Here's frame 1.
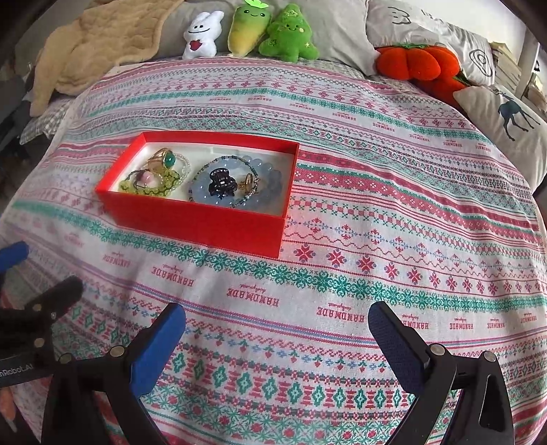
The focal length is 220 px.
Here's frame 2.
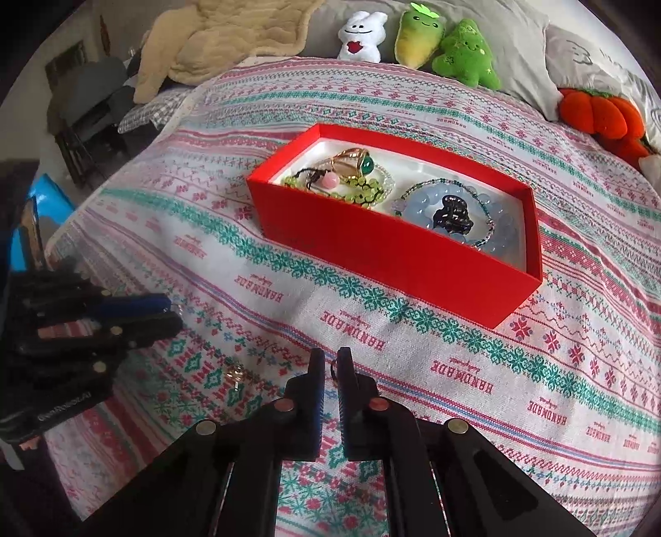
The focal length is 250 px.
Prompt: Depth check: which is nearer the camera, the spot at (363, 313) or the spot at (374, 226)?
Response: the spot at (374, 226)

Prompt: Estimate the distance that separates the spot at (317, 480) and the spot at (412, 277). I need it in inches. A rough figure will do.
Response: 5 inches

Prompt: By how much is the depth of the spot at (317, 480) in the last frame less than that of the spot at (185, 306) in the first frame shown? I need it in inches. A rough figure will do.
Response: 2 inches

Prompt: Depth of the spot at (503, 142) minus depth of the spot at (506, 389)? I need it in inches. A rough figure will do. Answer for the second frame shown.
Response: 5 inches

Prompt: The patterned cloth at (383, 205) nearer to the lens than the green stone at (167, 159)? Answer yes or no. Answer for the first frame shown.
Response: no

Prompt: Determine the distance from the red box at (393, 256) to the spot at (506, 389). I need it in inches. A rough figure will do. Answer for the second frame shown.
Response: 4 inches

